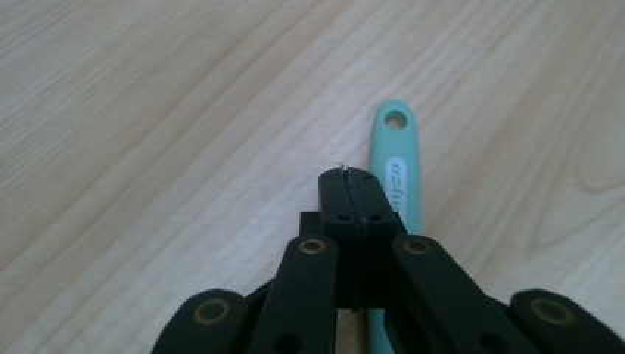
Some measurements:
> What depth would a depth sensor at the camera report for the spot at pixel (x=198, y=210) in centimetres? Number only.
11.5
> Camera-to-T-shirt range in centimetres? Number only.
not visible
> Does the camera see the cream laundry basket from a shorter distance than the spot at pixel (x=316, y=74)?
can't see any cream laundry basket
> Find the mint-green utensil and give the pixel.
(x=398, y=170)
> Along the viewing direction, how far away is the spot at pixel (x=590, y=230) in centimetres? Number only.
10.8
